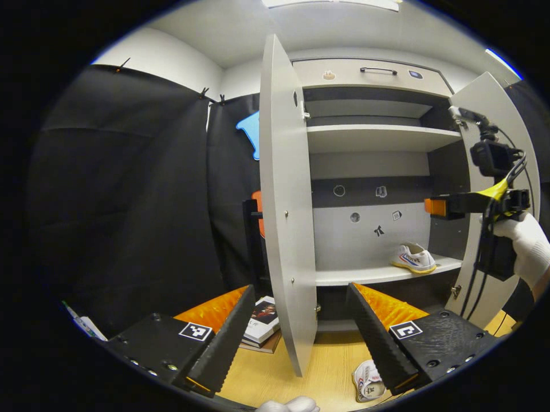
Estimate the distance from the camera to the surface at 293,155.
250 mm.
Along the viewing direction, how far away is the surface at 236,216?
900 mm.
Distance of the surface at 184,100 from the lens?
723 mm.
